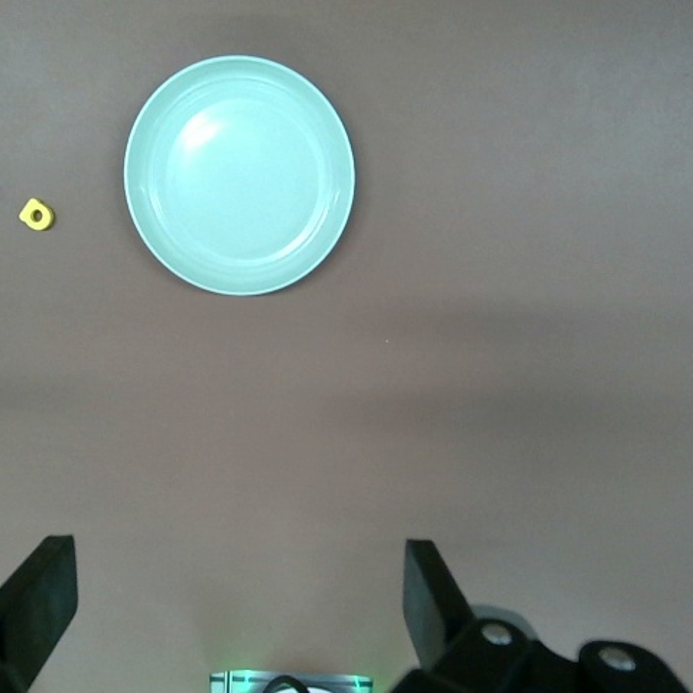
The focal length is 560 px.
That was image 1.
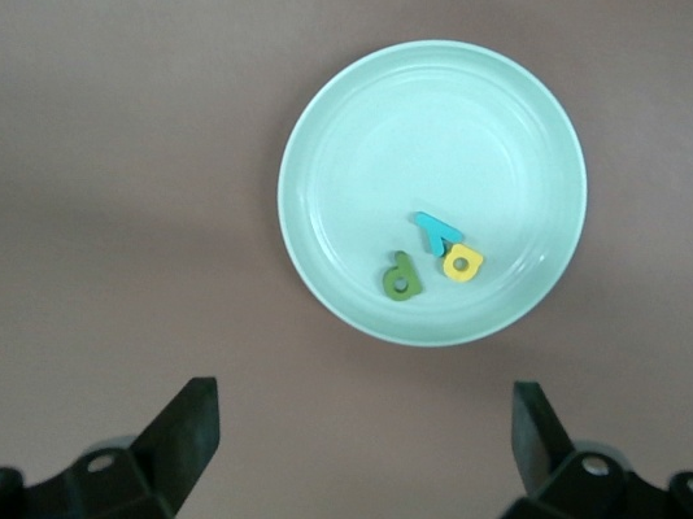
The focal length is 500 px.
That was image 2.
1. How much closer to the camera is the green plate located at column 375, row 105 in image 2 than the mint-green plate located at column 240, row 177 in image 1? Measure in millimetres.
173 millimeters
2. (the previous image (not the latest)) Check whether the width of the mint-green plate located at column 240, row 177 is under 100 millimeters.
no
